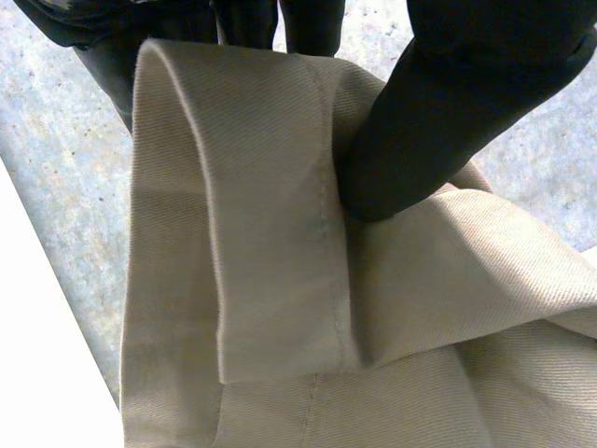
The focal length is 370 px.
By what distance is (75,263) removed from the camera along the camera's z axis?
0.653 m

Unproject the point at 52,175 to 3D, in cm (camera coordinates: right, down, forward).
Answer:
(-43.6, -9.2, 64.2)

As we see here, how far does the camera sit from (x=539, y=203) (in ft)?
2.490

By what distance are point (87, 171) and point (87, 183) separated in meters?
0.022

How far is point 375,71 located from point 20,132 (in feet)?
2.139

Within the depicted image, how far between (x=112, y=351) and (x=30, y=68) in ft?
1.705

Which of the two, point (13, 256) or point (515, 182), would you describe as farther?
point (515, 182)

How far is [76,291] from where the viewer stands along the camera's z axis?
0.654 meters

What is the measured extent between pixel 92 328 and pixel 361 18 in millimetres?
768

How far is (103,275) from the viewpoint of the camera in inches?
25.95

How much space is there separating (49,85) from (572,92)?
1.015 m

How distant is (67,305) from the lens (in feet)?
2.112

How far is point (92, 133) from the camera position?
648mm

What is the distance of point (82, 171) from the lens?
2.127 ft

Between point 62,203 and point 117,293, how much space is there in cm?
18.8

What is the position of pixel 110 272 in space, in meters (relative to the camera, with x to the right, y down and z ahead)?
(-0.343, 0.082, 0.661)

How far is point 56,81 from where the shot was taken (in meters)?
0.637

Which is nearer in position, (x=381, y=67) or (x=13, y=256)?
(x=13, y=256)

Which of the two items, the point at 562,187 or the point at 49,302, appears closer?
the point at 49,302

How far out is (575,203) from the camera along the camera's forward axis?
2.522 ft

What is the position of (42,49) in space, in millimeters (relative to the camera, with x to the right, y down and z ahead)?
(-447, -309, 632)
